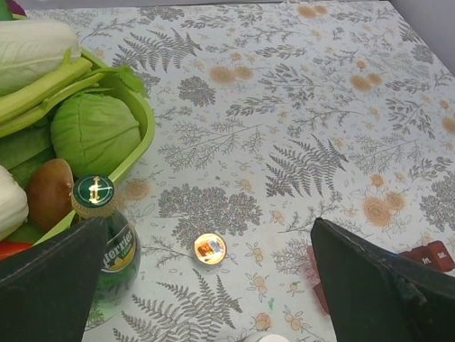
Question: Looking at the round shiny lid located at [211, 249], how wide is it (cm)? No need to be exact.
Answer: Probably around 4 cm.

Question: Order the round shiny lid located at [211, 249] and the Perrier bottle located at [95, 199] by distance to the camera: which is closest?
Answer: The Perrier bottle is nearer.

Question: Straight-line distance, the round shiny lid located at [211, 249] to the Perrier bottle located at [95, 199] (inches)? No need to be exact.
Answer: About 8 in, straight-line.

